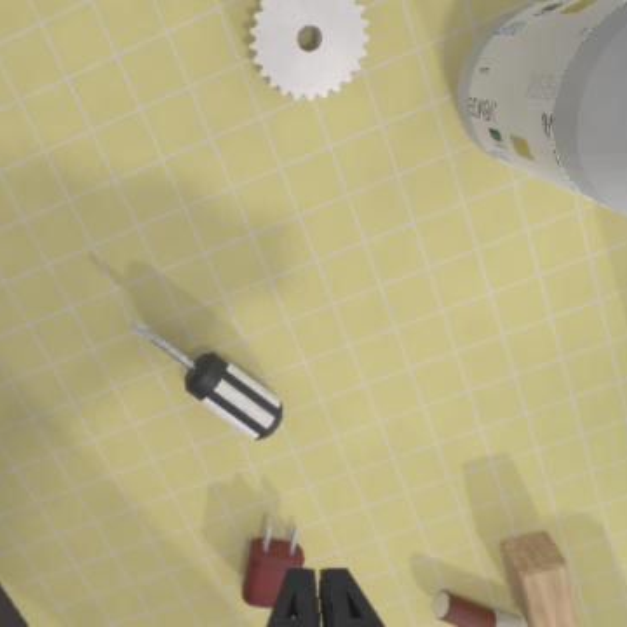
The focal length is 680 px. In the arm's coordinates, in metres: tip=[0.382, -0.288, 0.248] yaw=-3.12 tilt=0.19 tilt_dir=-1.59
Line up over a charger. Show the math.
Charger: at (269, 566)
Spot straight below the gripper: (264, 251)
Offset right in the picture ≈ 0.002 m
Offset up in the picture ≈ -0.150 m
Picture right, in the arm's axes = (cos(yaw), sin(yaw)) = (cos(-3.12), sin(-3.12)) = (-1.000, -0.022)
Picture up, in the arm's axes = (-sin(yaw), cos(yaw)) = (0.022, -1.000)
Move = offset right * picture right + offset up * picture up = 0.002 * (-1.000, -0.022) + (-0.150) * (0.022, -1.000) = (-0.005, 0.150) m
Target = tip + move = (0.382, -0.288) + (-0.005, 0.150) = (0.377, -0.138) m
Length of the move = sqrt((-0.005)^2 + 0.150^2) = 0.150 m
Lined up to begin with (within 0.02 m)? 0.150 >= 0.02, so no
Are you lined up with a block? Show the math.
Block: at (540, 580)
Spot straight below the gripper: (264, 251)
Offset right in the picture ≈ 0.128 m
Offset up in the picture ≈ -0.153 m
Picture right, in the arm's axes = (cos(yaw), sin(yaw)) = (cos(-3.12), sin(-3.12)) = (-1.000, -0.022)
Picture up, in the arm's axes = (-sin(yaw), cos(yaw)) = (0.022, -1.000)
Move = offset right * picture right + offset up * picture up = 0.128 * (-1.000, -0.022) + (-0.153) * (0.022, -1.000) = (-0.131, 0.150) m
Target = tip + move = (0.382, -0.288) + (-0.131, 0.150) = (0.251, -0.138) m
Length of the move = sqrt((-0.131)^2 + 0.150^2) = 0.199 m
Lined up (within 0.02 m)? 0.199 >= 0.02, so no
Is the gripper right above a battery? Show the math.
Battery: at (471, 613)
Spot straight below the gripper: (264, 251)
Offset right in the picture ≈ 0.103 m
Offset up in the picture ≈ -0.185 m
Picture right, in the arm's axes = (cos(yaw), sin(yaw)) = (cos(-3.12), sin(-3.12)) = (-1.000, -0.022)
Picture up, in the arm's axes = (-sin(yaw), cos(yaw)) = (0.022, -1.000)
Move = offset right * picture right + offset up * picture up = 0.103 * (-1.000, -0.022) + (-0.185) * (0.022, -1.000) = (-0.107, 0.183) m
Target = tip + move = (0.382, -0.288) + (-0.107, 0.183) = (0.275, -0.105) m
Length of the move = sqrt((-0.107)^2 + 0.183^2) = 0.212 m
Lined up (within 0.02 m)? 0.212 >= 0.02, so no
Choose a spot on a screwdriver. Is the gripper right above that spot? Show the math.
Screwdriver: at (225, 391)
Spot straight below the gripper: (264, 251)
Offset right in the picture ≈ -0.017 m
Offset up in the picture ≈ -0.054 m
Picture right, in the arm's axes = (cos(yaw), sin(yaw)) = (cos(-3.12), sin(-3.12)) = (-1.000, -0.022)
Picture up, in the arm's axes = (-sin(yaw), cos(yaw)) = (0.022, -1.000)
Move = offset right * picture right + offset up * picture up = -0.017 * (-1.000, -0.022) + (-0.054) * (0.022, -1.000) = (0.016, 0.054) m
Target = tip + move = (0.382, -0.288) + (0.016, 0.054) = (0.398, -0.234) m
Length of the move = sqrt(0.016^2 + 0.054^2) = 0.056 m
Lined up (within 0.02 m)? 0.056 >= 0.02, so no
